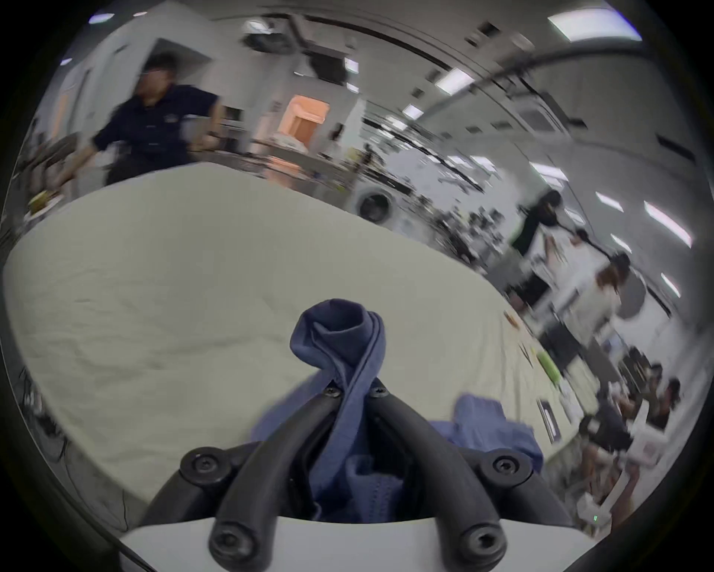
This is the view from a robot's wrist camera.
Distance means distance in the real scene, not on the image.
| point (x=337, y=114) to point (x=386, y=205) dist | 534 cm |
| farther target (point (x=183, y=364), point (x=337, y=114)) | point (x=337, y=114) |
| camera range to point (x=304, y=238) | 59 cm |
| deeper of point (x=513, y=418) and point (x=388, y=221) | point (x=388, y=221) |
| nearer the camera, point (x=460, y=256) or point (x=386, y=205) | point (x=386, y=205) |
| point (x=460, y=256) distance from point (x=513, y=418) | 512 cm |
